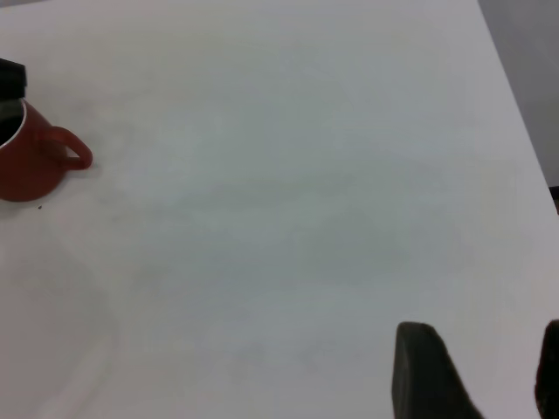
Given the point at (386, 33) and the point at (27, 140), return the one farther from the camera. point at (386, 33)
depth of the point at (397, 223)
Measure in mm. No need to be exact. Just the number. 529
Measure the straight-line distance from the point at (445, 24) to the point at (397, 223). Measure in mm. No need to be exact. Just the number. 282
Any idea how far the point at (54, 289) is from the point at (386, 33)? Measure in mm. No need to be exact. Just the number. 476
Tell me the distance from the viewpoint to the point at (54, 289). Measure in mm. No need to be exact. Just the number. 528
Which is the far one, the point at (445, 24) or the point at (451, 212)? point at (445, 24)
